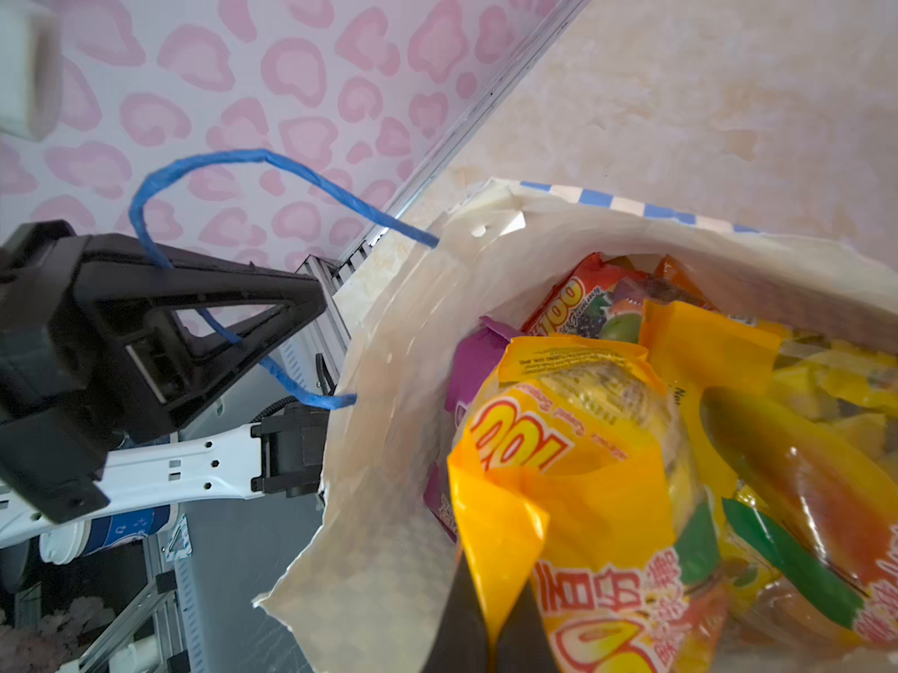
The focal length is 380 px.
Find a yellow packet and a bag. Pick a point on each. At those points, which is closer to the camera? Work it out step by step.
Yellow packet: at (874, 501), depth ≈ 14.7 cm
Bag: at (357, 597), depth ≈ 19.2 cm
Comparison: 14.7 < 19.2
Answer: yellow packet
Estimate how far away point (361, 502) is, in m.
0.21
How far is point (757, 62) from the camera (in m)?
0.37
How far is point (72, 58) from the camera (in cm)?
34.6
